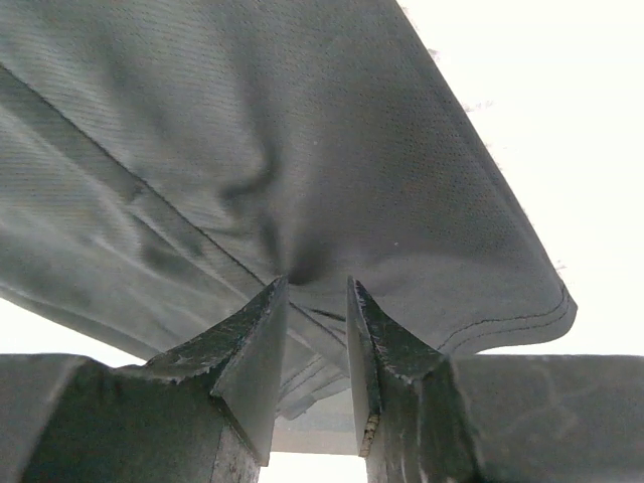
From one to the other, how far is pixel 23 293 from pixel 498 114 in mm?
220

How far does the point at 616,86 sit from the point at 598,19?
2.2cm

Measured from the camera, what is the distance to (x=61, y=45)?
112 mm

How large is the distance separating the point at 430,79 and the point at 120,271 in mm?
151

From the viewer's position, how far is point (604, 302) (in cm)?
18.1

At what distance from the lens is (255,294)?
173mm

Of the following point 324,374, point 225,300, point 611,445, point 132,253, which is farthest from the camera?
point 324,374

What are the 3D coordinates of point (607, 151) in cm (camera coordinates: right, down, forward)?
(9.0, -2.9, 12.8)

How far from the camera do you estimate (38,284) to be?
18.7 cm

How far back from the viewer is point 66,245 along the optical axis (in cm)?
16.7

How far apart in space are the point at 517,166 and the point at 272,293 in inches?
3.63

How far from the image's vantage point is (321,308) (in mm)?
180

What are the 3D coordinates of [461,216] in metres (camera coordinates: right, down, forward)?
(0.048, -0.008, 0.145)

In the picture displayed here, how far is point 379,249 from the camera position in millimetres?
157

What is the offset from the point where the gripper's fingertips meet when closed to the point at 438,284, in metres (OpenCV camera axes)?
(0.052, 0.001, 0.021)

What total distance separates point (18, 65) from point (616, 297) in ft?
0.80

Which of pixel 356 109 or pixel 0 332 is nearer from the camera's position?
pixel 356 109

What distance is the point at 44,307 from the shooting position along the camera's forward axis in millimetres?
199

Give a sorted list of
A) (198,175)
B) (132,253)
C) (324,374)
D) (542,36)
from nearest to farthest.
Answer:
(542,36)
(198,175)
(132,253)
(324,374)

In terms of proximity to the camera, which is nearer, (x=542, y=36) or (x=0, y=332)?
(x=542, y=36)

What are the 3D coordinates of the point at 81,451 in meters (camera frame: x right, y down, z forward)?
(-0.022, 0.019, 0.034)

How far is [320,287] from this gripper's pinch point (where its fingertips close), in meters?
0.02

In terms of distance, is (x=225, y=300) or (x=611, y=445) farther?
(x=225, y=300)

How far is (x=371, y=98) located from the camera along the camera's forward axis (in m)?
0.12

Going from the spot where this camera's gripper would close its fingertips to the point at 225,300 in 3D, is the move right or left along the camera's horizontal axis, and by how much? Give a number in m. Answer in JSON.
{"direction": "left", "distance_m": 0.043}

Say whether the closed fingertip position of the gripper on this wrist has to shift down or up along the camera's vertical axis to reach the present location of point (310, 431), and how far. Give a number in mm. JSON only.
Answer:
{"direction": "down", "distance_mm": 123}

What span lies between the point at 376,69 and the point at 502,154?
0.05 meters
